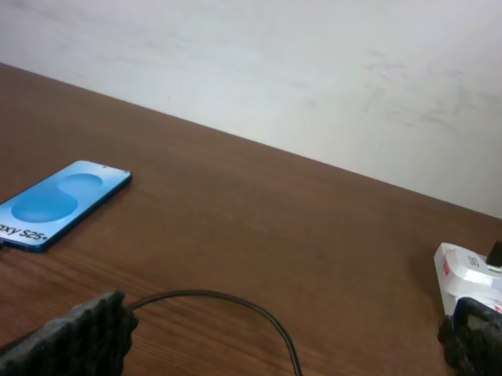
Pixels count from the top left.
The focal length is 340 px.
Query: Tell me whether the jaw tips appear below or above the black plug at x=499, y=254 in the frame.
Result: below
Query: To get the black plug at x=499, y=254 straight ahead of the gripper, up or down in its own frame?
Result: down
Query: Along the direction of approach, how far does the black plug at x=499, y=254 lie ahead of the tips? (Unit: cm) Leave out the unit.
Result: 21.8
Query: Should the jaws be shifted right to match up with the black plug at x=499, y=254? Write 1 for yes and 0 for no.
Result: 1
